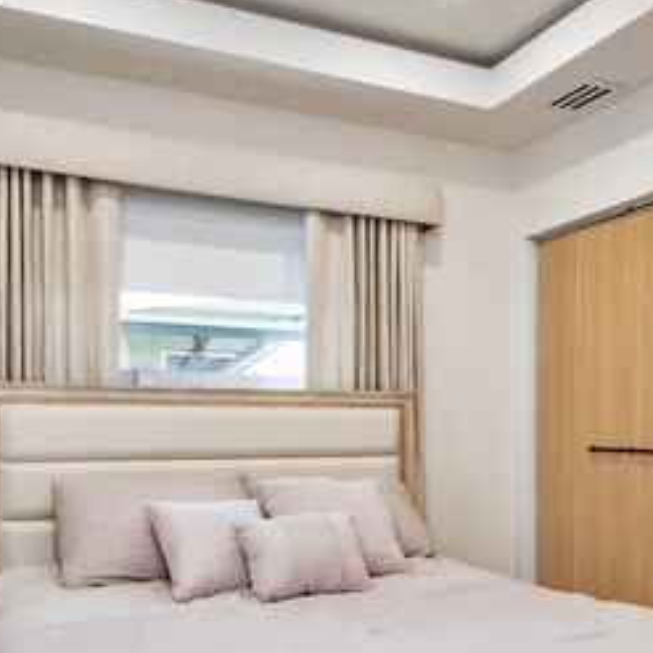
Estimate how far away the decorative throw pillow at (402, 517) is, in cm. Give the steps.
Edges: (384, 469), (426, 557)
Actual span ≈ 36.7 cm
Span in the image = √((426 − 384)² + (557 − 469)²) = 98 px
Focal length ≈ 830 px
Distance = focal length × actual span / span in the image = 830 × 36.7 / 98 = 310.8 cm
